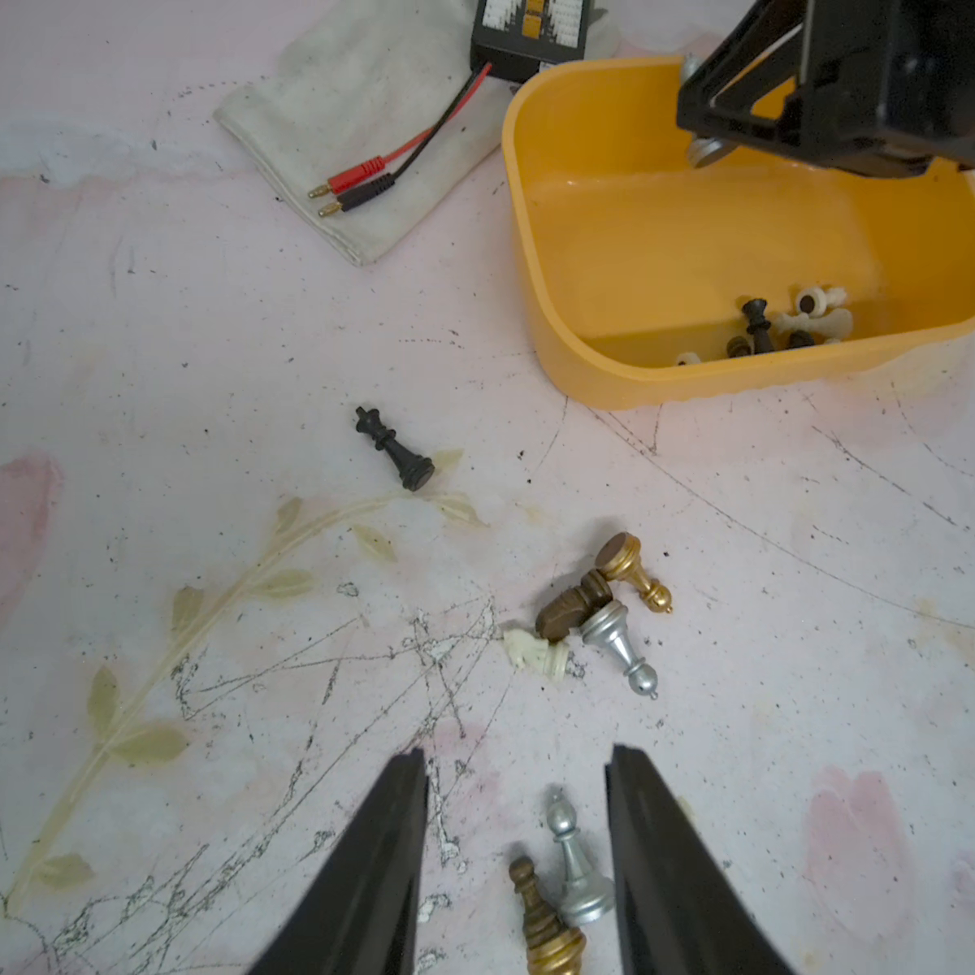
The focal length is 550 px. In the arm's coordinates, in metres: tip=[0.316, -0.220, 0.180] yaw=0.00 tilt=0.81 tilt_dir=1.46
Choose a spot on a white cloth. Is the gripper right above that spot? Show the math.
White cloth: at (356, 109)
Where the gripper would land: (476, 720)
Error right in the picture ≈ -0.075 m
Error up in the picture ≈ 0.303 m
Picture right, in the arm's axes = (cos(yaw), sin(yaw)) = (cos(0.00), sin(0.00)) = (1.000, 0.000)
Picture up, in the arm's axes = (-sin(yaw), cos(yaw)) = (0.000, 1.000)
Move = error right * picture right + error up * picture up = -0.075 * (1.000, 0.000) + 0.303 * (0.000, 1.000) = (-0.075, 0.303) m
Target = tip + move = (0.316, -0.220) + (-0.075, 0.303) = (0.241, 0.083) m
Distance to move = sqrt((-0.075)^2 + 0.303^2) = 0.312 m
Lined up (within 0.02 m)? 0.312 >= 0.02, so no
